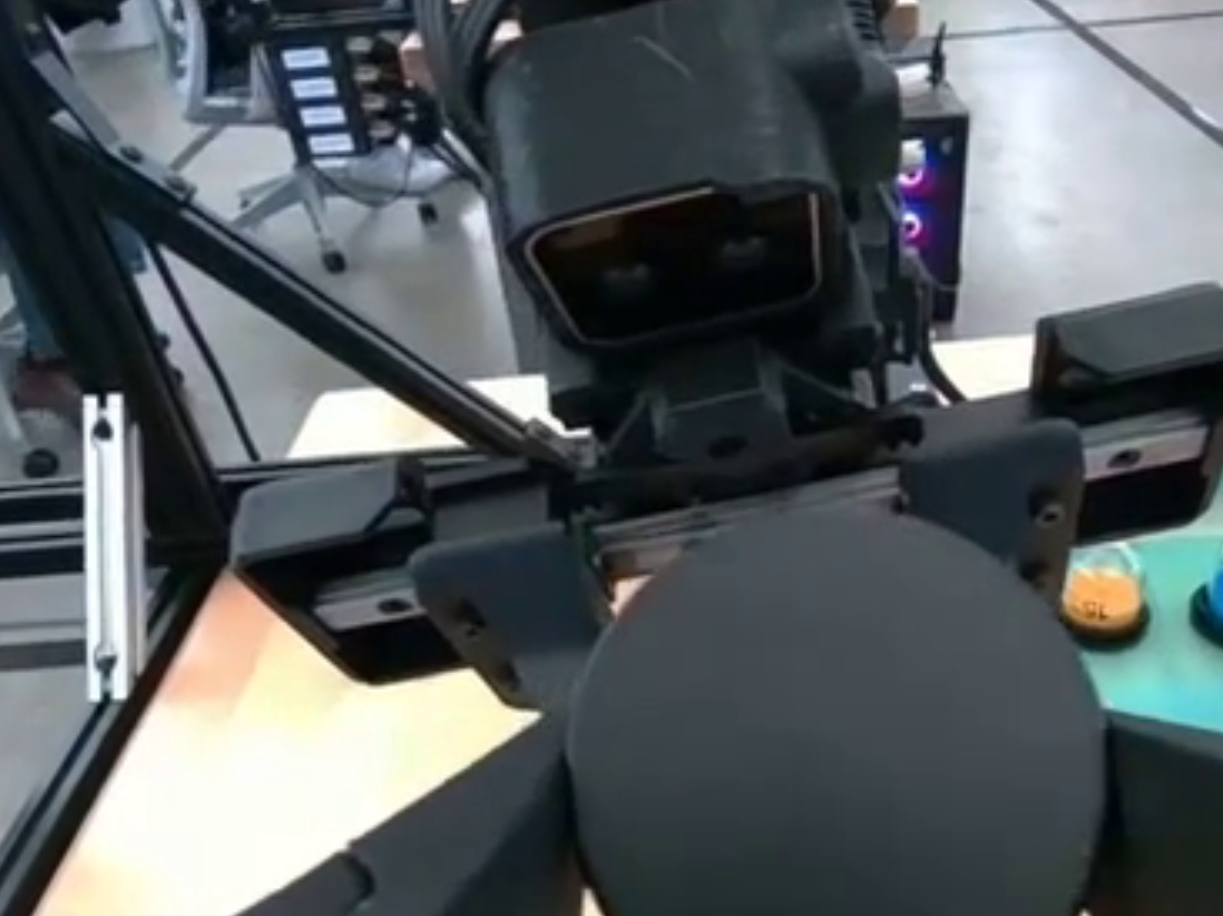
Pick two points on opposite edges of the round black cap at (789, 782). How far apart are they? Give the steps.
Actual span ≈ 4.4 cm
Edges: (573, 782), (1104, 782)
Apparent span = 1104 - 573 = 531 px
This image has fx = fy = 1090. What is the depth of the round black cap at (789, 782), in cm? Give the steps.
Distance = focal length · actual span / apparent span = 1090 · 4.4 / 531 = 9.0 cm
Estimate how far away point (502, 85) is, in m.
0.16
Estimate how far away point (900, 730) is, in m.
0.09
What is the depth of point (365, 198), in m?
3.55
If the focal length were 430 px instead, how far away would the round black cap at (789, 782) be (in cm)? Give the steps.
Distance = focal length · actual span / apparent span = 430 · 4.4 / 531 = 3.6 cm
